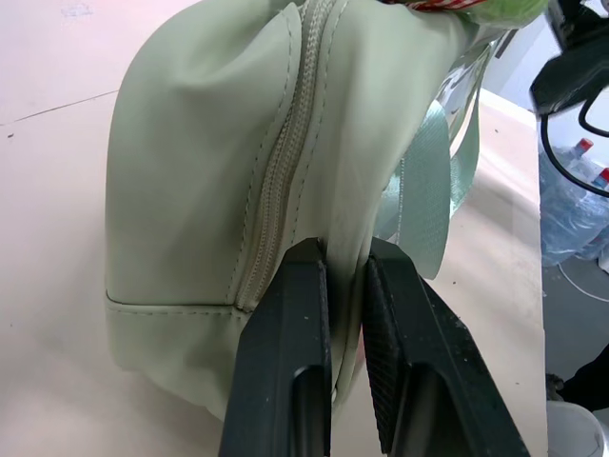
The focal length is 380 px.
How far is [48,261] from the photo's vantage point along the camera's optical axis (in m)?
0.17

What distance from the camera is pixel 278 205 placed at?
103mm

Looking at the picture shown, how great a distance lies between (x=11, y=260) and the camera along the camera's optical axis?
0.17 meters

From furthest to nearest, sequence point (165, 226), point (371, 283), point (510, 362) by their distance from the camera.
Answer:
point (510, 362) > point (165, 226) > point (371, 283)

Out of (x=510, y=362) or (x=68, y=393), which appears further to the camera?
(x=510, y=362)

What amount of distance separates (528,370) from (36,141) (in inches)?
13.16

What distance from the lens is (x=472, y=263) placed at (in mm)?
290

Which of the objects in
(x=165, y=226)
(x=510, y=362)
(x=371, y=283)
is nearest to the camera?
(x=371, y=283)

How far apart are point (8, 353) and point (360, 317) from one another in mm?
142

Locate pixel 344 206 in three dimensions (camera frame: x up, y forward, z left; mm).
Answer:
(5, 82, -9)

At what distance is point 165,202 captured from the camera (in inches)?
3.86

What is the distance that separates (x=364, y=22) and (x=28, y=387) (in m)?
0.17

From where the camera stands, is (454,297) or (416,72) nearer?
(416,72)

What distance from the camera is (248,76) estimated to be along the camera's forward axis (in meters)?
0.09

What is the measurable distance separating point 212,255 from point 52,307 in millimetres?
101

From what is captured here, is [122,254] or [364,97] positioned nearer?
[364,97]

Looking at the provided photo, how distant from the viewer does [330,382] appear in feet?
0.21

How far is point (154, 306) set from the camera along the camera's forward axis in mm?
113

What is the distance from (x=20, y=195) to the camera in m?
0.19

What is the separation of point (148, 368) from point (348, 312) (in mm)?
83

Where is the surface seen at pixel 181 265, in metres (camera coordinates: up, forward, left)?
(-0.010, 0.107, 0.036)

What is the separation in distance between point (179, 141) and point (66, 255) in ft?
0.41

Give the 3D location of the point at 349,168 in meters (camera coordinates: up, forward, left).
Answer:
(0.014, 0.082, -0.010)
